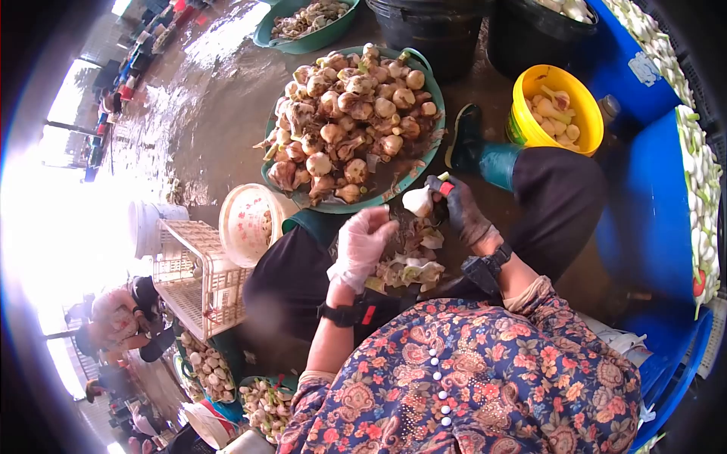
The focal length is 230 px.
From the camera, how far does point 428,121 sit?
551 mm

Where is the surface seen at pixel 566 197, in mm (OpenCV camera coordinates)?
(321, -62, 304)

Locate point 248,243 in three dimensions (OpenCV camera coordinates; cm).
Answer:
(-46.3, 3.6, 72.6)

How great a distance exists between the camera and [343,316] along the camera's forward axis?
342mm

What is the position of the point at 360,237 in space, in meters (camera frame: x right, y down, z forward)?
(-0.030, 0.006, 0.353)

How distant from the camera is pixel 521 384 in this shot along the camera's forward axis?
130 millimetres

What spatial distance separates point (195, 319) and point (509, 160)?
121.3cm

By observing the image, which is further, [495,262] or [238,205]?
[238,205]

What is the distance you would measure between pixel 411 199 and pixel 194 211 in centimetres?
122.5

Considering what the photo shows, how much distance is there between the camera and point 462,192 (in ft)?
1.164

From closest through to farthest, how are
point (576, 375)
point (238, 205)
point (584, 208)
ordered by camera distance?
1. point (576, 375)
2. point (584, 208)
3. point (238, 205)

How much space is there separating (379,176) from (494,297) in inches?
19.88

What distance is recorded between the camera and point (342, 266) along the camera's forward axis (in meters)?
0.350

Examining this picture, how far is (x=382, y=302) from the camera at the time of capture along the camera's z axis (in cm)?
39.1

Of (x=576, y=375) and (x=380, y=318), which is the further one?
(x=380, y=318)

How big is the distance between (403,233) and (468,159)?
293 mm

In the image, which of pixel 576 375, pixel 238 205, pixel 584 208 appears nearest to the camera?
pixel 576 375

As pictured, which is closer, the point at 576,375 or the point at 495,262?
the point at 576,375

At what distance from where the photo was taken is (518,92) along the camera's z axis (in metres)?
0.409

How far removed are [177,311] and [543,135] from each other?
1393mm

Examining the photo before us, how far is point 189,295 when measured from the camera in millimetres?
867

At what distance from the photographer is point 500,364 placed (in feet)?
0.533

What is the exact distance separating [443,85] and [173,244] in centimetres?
146.5
